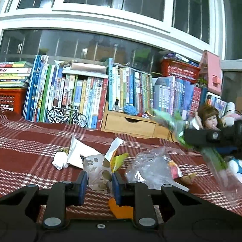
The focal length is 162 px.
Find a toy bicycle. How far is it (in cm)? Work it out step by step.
Location: (67, 115)
Edge pixels: (48, 111), (86, 117)
Size in pixels = √((86 − 48)² + (117 − 111)²) = 38 px
Actual size ≈ 17.6 cm
Distance from the camera = focal length × actual size / size in pixels = 162 × 17.6 / 38 = 75.0 cm
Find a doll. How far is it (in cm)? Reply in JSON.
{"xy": [208, 118], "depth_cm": 61.3}
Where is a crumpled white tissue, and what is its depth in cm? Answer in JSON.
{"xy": [60, 161], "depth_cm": 31.8}
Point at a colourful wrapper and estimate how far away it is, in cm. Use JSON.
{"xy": [175, 170], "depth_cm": 38.6}
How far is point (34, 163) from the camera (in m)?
0.327
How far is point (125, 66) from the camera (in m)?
0.716
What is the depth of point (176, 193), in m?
0.085
